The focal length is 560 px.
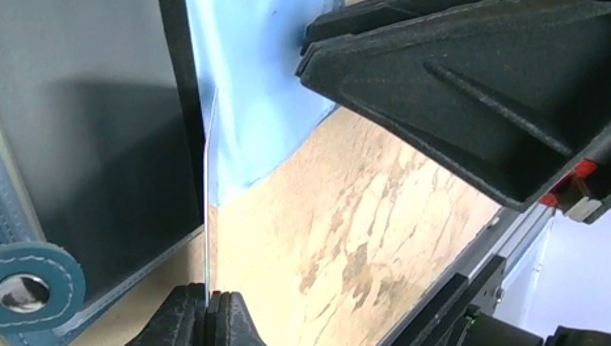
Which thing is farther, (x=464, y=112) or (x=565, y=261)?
(x=565, y=261)

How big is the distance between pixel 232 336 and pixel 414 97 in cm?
10.2

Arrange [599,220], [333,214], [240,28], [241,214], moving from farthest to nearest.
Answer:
[599,220] > [333,214] > [241,214] > [240,28]

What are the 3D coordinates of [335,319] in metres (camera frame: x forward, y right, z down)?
(0.302, 0.015, 0.079)

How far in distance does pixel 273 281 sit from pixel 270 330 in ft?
0.090

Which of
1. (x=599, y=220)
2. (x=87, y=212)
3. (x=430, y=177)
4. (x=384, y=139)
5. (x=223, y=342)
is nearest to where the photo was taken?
(x=223, y=342)

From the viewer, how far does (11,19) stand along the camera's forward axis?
4.15 inches

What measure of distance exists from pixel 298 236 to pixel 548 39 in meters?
0.124

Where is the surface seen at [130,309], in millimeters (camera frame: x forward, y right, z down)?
(171, -55, 43)

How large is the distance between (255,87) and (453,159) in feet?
0.216

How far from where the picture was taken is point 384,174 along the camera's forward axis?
300 millimetres

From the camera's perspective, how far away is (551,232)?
72.4 centimetres

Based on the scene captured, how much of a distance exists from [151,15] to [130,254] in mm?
64

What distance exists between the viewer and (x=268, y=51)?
18.0cm

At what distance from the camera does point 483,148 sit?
0.609 feet

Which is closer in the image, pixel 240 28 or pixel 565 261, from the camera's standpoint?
pixel 240 28

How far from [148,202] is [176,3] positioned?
0.052 m

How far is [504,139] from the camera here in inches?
7.21

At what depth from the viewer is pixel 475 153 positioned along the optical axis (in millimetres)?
187

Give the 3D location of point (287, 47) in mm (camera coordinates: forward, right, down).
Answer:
(189, -6, -41)

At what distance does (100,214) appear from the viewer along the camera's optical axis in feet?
0.452

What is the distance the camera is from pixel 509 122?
0.590ft

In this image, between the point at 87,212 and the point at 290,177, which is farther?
the point at 290,177
